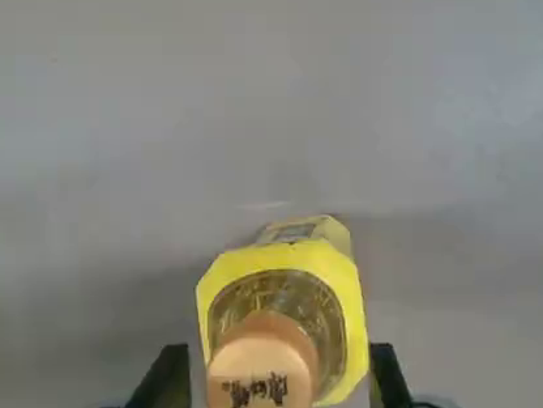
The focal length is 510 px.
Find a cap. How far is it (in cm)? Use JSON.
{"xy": [263, 377], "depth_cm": 13.1}
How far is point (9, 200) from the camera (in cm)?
36.0
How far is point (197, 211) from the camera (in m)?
0.351
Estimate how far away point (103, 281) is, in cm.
35.5
